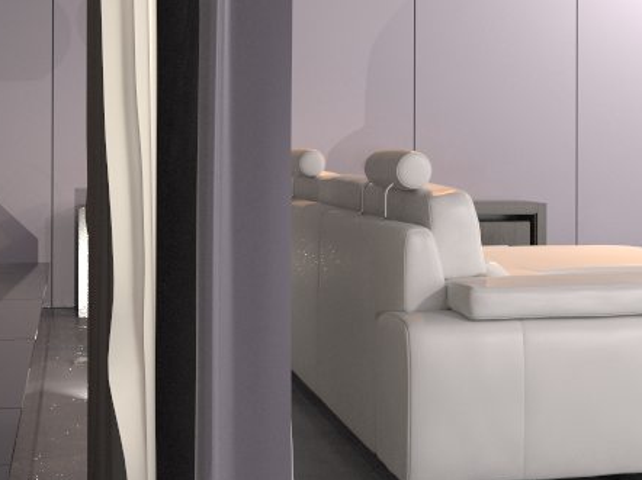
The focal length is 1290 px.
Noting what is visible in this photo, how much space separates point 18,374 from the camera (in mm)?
3280

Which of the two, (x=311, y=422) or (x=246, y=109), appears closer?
(x=246, y=109)

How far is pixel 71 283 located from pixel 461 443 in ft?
14.2

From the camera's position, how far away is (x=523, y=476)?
3122 millimetres

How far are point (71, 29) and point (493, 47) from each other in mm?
2376

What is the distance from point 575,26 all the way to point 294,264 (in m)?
3.61

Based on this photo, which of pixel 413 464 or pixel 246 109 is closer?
pixel 246 109

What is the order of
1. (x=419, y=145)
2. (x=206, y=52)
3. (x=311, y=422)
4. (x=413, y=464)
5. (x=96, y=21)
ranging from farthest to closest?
(x=419, y=145) → (x=311, y=422) → (x=413, y=464) → (x=96, y=21) → (x=206, y=52)

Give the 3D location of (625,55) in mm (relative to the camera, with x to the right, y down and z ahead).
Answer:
(1825, -1104, 7557)

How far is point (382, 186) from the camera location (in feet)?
12.1

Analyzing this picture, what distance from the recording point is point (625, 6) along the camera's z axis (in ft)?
24.7

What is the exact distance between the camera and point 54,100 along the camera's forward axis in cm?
697

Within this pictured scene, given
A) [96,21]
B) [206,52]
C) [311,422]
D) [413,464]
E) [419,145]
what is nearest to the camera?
[206,52]

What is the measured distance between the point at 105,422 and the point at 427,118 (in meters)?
6.14

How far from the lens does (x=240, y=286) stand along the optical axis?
142cm

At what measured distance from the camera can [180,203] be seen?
5.85 ft

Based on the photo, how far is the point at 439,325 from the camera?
307 centimetres

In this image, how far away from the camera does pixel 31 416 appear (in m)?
3.49

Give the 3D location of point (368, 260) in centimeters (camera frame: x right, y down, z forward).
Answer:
(13, 5, 341)

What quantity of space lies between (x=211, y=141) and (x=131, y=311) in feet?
1.52

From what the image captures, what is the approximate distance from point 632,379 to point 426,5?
4.50 meters

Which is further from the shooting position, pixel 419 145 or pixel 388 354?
pixel 419 145

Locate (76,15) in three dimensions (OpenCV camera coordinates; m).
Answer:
(-1.31, -1.21, 6.95)
